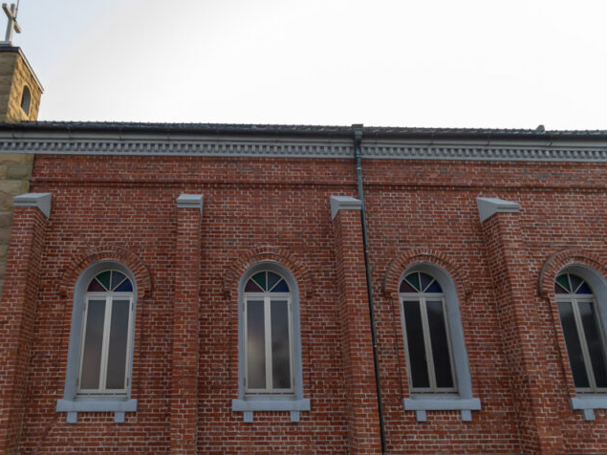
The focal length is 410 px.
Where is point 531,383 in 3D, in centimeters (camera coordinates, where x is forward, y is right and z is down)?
(802, 402, 285)

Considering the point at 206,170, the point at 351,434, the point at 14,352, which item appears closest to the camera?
the point at 14,352

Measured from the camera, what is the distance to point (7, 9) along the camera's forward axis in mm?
10247

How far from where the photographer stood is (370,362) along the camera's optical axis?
757 centimetres

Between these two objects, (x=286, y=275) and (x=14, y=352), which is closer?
(x=14, y=352)

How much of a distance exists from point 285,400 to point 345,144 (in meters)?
5.61

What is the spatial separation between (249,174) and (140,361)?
4.51 meters

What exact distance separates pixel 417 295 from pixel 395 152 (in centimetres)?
321

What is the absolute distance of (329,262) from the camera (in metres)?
8.63

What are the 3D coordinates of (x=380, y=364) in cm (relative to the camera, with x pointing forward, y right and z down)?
(813, 144, 268)

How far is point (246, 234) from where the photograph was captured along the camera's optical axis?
846 cm

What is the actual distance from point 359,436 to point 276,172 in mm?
5445

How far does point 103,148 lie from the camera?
27.4ft

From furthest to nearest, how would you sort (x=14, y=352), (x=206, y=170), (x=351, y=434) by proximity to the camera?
(x=206, y=170), (x=351, y=434), (x=14, y=352)

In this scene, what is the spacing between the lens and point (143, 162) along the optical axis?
8.52 m

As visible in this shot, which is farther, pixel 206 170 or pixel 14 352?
pixel 206 170

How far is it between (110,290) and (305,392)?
4.38m

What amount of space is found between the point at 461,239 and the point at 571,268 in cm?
244

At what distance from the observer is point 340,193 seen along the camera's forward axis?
9.22 m

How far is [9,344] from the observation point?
6.28 metres

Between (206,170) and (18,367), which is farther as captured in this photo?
(206,170)

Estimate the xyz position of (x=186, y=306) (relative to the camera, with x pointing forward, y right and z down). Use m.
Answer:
(7.21, -2.18, 1.47)

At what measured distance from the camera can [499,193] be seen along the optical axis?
9.95 metres
